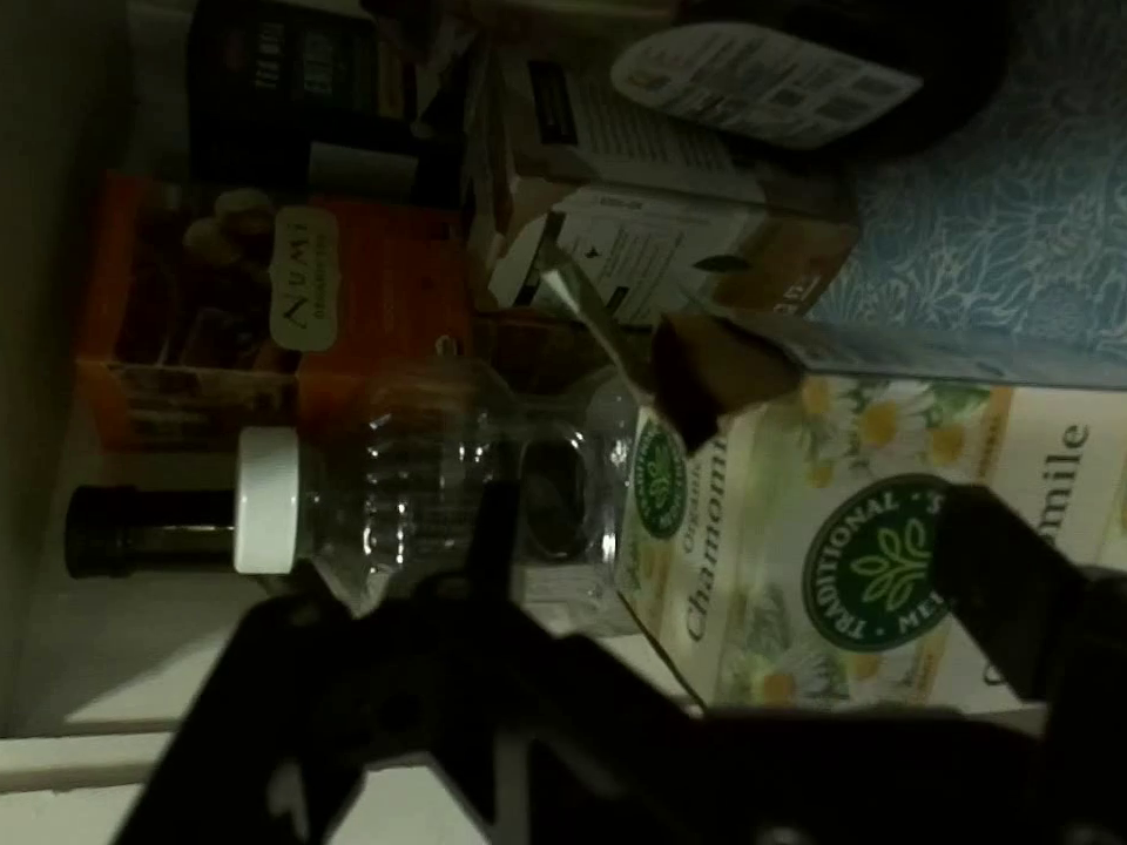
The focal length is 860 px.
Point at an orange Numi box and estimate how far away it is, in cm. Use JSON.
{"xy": [382, 292], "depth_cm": 31.9}
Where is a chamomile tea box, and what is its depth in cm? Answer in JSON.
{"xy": [851, 563], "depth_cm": 17.1}
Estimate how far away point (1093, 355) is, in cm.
21.7
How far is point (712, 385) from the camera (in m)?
0.17
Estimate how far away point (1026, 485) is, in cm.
17.9
